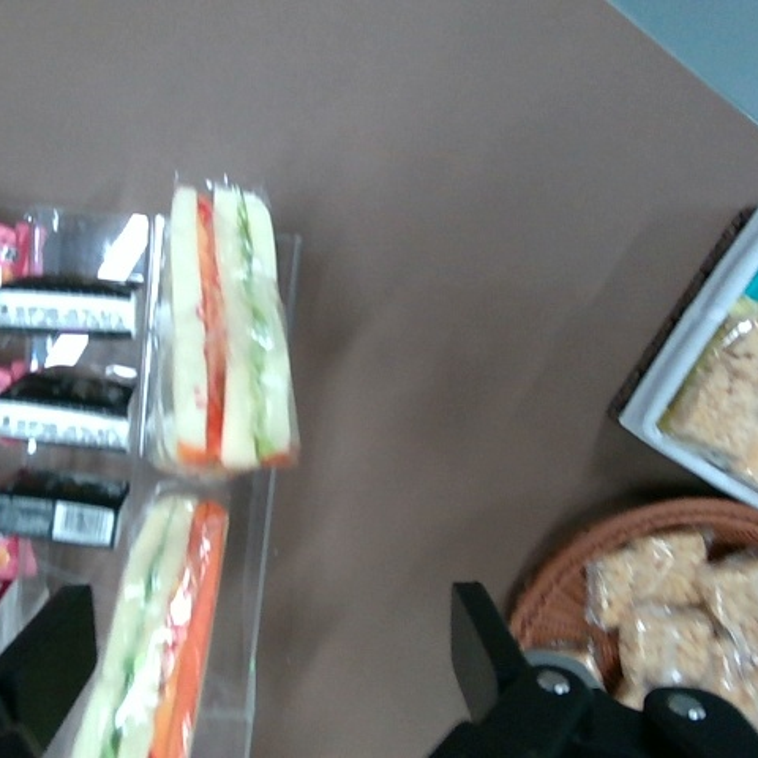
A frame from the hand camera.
Query: Is the sandwich located at 223,332 less than 0.25 metres from where the fingers end?
a. Yes
b. No
Result: a. Yes
